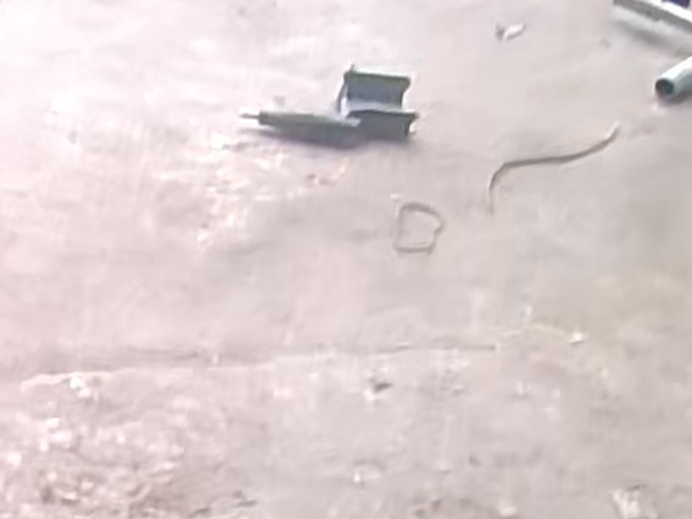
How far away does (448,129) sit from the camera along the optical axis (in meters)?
1.103

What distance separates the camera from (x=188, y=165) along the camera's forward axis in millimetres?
1019

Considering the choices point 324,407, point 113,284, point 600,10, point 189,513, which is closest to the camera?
point 189,513

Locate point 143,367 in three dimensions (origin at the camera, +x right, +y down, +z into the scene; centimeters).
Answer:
(-13.9, 7.4, 78.5)

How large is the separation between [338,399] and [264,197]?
289 mm

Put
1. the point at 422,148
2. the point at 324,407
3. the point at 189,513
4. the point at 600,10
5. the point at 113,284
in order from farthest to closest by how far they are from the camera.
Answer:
1. the point at 600,10
2. the point at 422,148
3. the point at 113,284
4. the point at 324,407
5. the point at 189,513

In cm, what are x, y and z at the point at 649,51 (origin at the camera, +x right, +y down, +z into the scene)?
(33.2, -22.8, 129.5)

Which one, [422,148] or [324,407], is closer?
[324,407]

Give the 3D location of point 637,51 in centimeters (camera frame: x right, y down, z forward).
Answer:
(31.7, -22.7, 129.1)

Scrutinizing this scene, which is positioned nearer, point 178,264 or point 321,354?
point 321,354

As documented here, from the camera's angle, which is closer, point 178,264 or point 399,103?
point 178,264

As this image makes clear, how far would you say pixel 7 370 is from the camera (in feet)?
2.557

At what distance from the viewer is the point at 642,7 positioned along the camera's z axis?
1.305 meters

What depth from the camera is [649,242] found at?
0.993 meters

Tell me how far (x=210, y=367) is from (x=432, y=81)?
0.473 metres

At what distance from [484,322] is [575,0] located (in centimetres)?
61.1

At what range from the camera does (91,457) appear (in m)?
0.680

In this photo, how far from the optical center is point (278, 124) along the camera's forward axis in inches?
42.23

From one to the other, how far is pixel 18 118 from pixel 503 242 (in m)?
0.449

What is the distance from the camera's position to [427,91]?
1.133m

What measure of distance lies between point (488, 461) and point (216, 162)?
435 mm

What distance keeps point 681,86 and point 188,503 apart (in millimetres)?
752

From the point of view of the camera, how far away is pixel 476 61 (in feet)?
3.970
